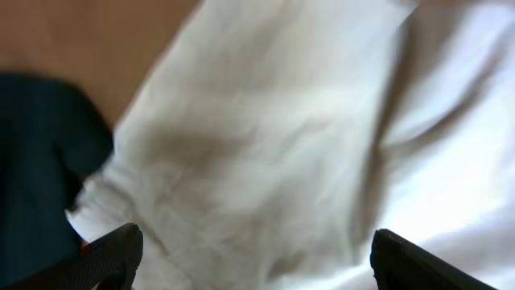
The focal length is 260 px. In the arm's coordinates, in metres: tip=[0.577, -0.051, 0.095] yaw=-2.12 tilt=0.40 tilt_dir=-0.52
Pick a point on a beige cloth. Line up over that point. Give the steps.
Beige cloth: pixel (315, 130)
Spot straight below the gripper: (257, 184)
Offset right in the picture ≈ 0.041 m
Offset up in the picture ≈ 0.040 m
Picture right, in the arm's axes = (cos(yaw), sin(yaw)) = (cos(-2.12), sin(-2.12)) = (-0.522, -0.853)
Picture up, in the arm's axes = (-sin(yaw), cos(yaw)) = (0.853, -0.522)
Move = offset right × picture right + offset up × picture up = 0.041 × (-0.522, -0.853) + 0.040 × (0.853, -0.522) = (0.013, -0.056) m
Target = tip + move = (0.577, -0.051) + (0.013, -0.056) = (0.590, -0.107) m
Distance to move = √(0.013² + (-0.056)²) = 0.057 m
Lined up before moving (within 0.02 m)? 0.057 ≥ 0.02, so no
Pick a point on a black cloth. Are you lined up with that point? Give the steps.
Black cloth: pixel (56, 144)
Spot straight below the gripper: (257, 184)
Offset right in the picture ≈ -0.137 m
Offset up in the picture ≈ 0.027 m
Picture right, in the arm's axes = (cos(yaw), sin(yaw)) = (cos(-2.12), sin(-2.12)) = (-0.522, -0.853)
Picture up, in the arm's axes = (-sin(yaw), cos(yaw)) = (0.853, -0.522)
Move = offset right × picture right + offset up × picture up = -0.137 × (-0.522, -0.853) + 0.027 × (0.853, -0.522) = (0.095, 0.103) m
Target = tip + move = (0.577, -0.051) + (0.095, 0.103) = (0.672, 0.052) m
Distance to move = √(0.095² + 0.103²) = 0.140 m
Lined up (within 0.02 m)? 0.140 ≥ 0.02, so no
